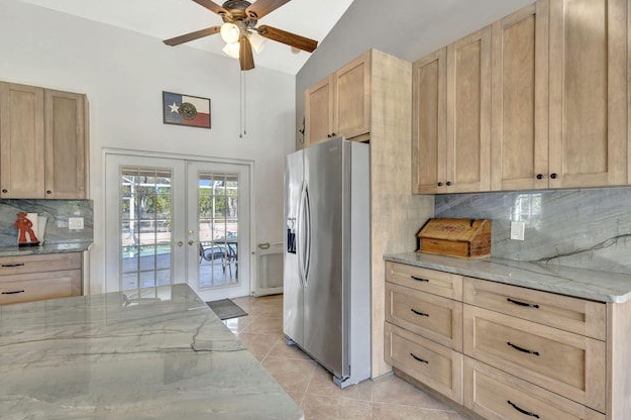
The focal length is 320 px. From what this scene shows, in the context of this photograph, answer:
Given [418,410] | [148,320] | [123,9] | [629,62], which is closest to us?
[148,320]

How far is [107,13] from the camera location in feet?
11.1

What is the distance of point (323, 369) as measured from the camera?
2.51 m

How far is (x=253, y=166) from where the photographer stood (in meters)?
4.40

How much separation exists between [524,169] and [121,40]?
13.4ft

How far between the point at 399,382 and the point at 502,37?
2.37 meters

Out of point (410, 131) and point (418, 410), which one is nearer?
point (418, 410)

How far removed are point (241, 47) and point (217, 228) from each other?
2.29 metres

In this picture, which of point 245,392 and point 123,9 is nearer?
point 245,392

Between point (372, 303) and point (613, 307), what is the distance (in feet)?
4.38

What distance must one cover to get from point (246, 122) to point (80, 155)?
1927 millimetres

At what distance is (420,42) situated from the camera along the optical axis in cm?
282

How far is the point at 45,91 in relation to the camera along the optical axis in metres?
2.96

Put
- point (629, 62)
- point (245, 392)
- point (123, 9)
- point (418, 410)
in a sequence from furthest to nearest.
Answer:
point (123, 9) > point (418, 410) > point (629, 62) > point (245, 392)

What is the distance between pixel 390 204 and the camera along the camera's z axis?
2386mm

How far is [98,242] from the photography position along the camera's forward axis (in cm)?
350

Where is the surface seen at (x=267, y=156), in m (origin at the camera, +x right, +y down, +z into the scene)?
(-0.67, -0.74, 4.49)

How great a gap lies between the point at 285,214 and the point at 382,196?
0.97 m

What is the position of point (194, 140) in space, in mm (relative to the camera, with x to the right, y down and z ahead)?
(-1496, -854, 3994)

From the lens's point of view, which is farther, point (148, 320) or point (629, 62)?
point (629, 62)

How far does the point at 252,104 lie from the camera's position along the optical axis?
172 inches

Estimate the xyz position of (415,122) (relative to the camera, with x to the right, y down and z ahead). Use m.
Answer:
(0.77, -0.67, 2.46)

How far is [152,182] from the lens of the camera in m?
3.80
